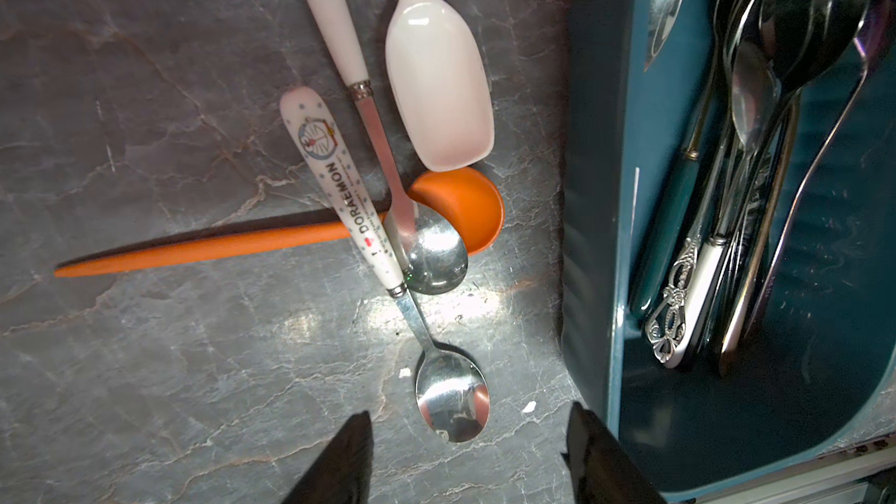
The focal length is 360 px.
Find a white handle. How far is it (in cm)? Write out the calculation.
Pixel: (311, 125)
Edge pixels: (291, 90), (400, 285)
Apparent span = √((400 − 291)² + (285 − 90)²) = 223 px
Actual span ≈ 8.2 cm
Distance from the camera = focal length × actual span ÷ apparent span = 360 × 8.2 ÷ 223 = 13.2 cm
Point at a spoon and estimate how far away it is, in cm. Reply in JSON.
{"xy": [452, 396], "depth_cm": 18.2}
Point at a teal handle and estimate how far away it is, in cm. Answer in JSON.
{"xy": [662, 236], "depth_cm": 19.2}
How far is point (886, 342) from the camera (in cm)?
18.4
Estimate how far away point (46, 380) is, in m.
0.149
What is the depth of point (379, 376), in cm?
18.5
